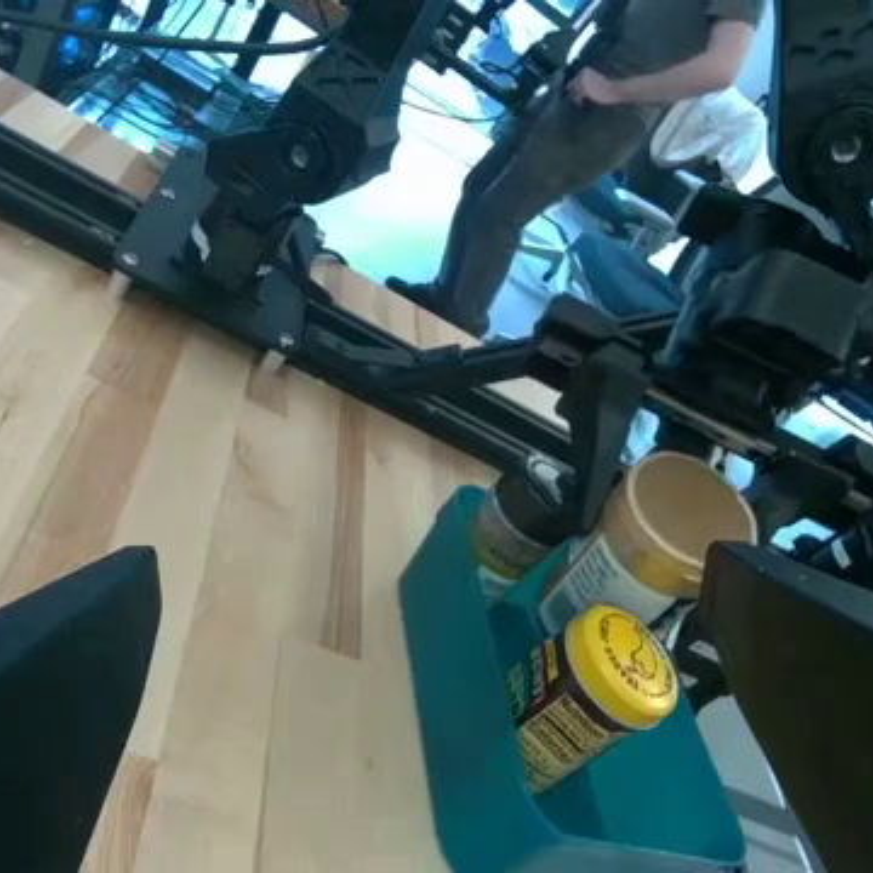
what's the forward distance to the can at column 592, row 687 from the fingertips along the gripper's pointing direction
[inches]
6.2 inches
Homework: in the wrist camera image, how far above or below the gripper axis is the can at column 592, row 687 (inches)?
5.4 inches down
The can at column 592, row 687, left of the hand or right of it?
Right
